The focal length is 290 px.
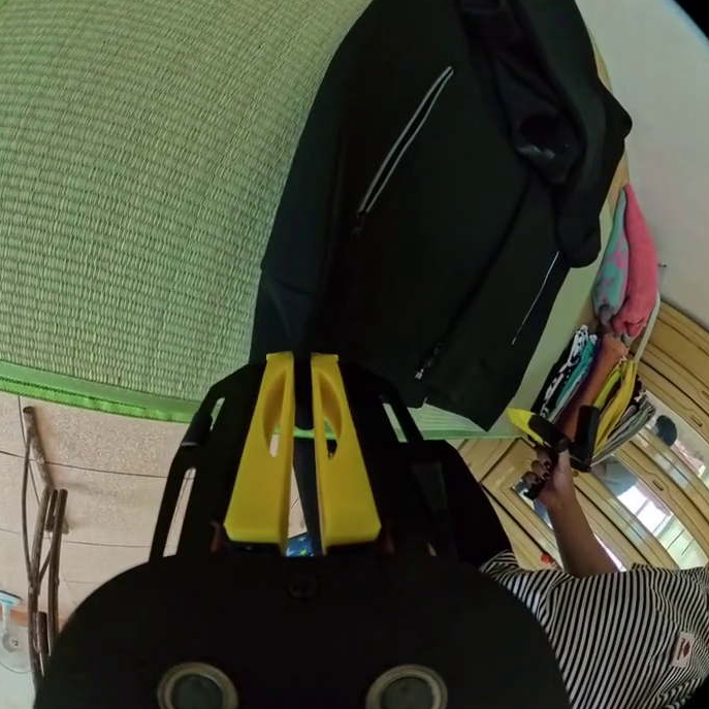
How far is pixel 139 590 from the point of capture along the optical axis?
0.114 ft

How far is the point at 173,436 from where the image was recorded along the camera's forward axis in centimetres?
74.5

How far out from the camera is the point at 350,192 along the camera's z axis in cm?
17.6

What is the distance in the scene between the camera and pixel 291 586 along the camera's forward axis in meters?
0.044

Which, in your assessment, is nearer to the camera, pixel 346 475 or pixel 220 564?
pixel 220 564

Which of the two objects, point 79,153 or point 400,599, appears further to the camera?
point 79,153

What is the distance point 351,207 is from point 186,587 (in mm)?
204

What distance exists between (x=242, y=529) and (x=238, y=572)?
0.50 inches

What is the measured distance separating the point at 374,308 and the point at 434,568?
0.193 meters

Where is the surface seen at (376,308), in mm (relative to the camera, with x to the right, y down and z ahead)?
(17, -36, 227)

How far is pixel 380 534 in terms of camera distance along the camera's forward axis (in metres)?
0.063

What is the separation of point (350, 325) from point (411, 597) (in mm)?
188

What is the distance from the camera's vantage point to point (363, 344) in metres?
0.234

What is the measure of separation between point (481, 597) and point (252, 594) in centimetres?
4.7

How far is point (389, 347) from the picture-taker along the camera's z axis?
0.252 m

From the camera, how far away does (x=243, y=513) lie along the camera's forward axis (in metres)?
0.060

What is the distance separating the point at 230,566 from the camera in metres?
0.045

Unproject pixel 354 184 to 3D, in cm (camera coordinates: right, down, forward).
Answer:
(0.4, -11.2, 17.5)

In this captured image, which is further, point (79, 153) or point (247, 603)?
point (79, 153)

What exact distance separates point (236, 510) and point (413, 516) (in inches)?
1.72

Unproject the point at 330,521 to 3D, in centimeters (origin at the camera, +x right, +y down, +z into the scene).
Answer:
(-0.4, 4.0, 6.2)
